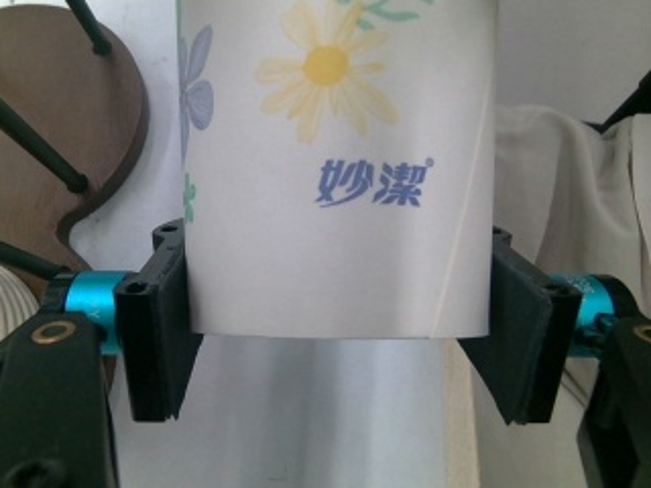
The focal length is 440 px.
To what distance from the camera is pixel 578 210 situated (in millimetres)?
348

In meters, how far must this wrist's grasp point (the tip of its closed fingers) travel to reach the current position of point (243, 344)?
0.071

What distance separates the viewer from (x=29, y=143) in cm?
12.8

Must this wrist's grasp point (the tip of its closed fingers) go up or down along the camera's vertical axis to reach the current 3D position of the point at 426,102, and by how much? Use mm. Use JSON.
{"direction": "up", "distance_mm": 25}

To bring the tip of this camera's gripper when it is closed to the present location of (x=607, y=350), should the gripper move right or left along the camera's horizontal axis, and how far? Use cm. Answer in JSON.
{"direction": "right", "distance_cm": 4.0}

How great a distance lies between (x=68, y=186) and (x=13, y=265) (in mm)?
46

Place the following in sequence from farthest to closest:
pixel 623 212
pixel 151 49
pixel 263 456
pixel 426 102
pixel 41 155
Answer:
1. pixel 623 212
2. pixel 151 49
3. pixel 263 456
4. pixel 41 155
5. pixel 426 102

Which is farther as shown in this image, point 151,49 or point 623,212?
point 623,212

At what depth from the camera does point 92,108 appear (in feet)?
0.580

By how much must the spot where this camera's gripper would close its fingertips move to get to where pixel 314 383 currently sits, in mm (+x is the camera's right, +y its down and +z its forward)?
(-4, 46, 54)

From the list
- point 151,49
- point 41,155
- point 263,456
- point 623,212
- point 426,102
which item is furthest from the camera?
point 623,212

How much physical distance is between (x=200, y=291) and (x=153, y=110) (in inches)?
6.14

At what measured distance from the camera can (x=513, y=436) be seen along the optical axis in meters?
0.303

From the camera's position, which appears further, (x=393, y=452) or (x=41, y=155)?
(x=393, y=452)

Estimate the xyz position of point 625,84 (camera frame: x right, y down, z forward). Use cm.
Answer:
(60.8, -32.6, 95.1)

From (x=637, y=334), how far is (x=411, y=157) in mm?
41

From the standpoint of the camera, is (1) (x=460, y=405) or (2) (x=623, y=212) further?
(2) (x=623, y=212)

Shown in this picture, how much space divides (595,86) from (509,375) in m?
1.073

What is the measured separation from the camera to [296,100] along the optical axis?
0.054 metres

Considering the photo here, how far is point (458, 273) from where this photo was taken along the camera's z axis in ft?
0.199

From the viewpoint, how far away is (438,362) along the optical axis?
0.174 metres

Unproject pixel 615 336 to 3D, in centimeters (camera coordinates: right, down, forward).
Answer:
(4.0, 1.3, 6.4)

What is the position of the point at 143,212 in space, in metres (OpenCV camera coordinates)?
(-0.077, -0.013, 0.179)

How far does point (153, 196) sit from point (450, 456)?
15.6cm

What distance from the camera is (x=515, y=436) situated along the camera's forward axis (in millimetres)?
303

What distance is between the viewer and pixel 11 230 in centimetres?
16.1
